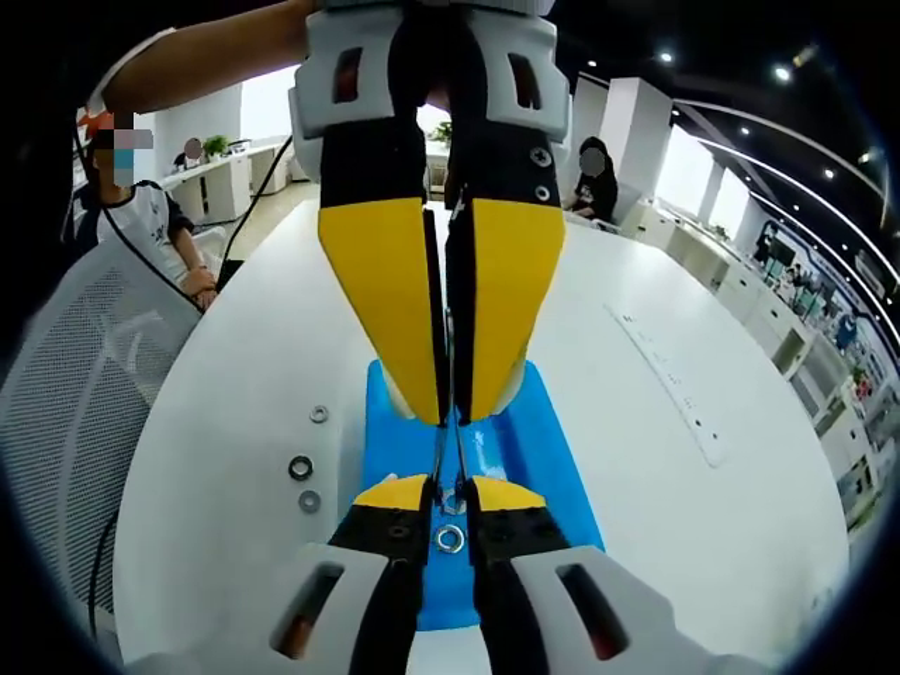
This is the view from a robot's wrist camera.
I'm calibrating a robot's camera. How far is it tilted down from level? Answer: Approximately 40°.
